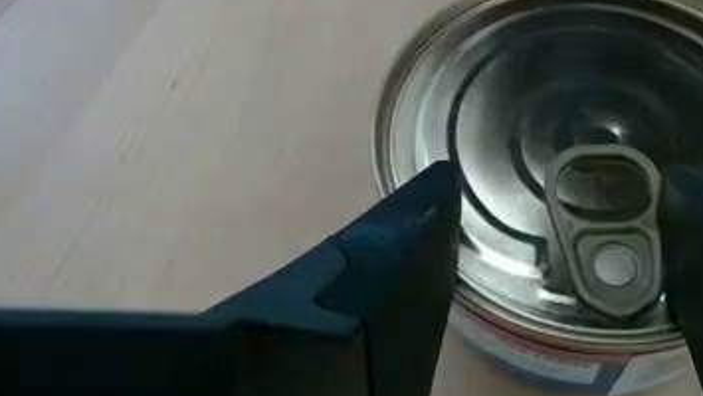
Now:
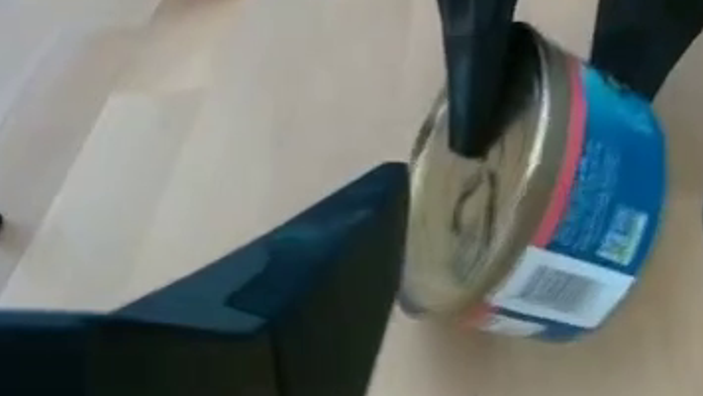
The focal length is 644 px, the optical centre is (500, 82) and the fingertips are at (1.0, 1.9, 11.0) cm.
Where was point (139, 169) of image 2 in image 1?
[74, 53]
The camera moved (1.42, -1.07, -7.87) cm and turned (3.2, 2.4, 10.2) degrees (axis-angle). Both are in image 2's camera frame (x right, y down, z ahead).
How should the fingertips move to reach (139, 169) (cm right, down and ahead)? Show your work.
Same point in image 1: (74, 53)
Lens distortion: small
Corrected for the turn = (74, 53) rotated by (-3.2, -2.4, -10.2) degrees = (38, 169)
Disparity in x = 38 - 139 = -101 px
Pixels from centre = 38 - 500 = -462 px
Depth = (focal length * move right - pixels from centre * move ahead) / disparity = (644 * 1.42 - (-462) * (-7.87)) / (-101) = (914.48 - 3635.94) / (-101) = -2721.46 / (-101) = 26.9 cm
Right of the camera ~ -15.2 cm
Down from the camera ~ 3.7 cm
From the fingertips = (right, down, depth) - fingertips = (-15.2, 3.7, 26.9) - (1.0, 1.9, 11.0) = (-16.2, 1.8, 15.9) cm
Between the fingers? no
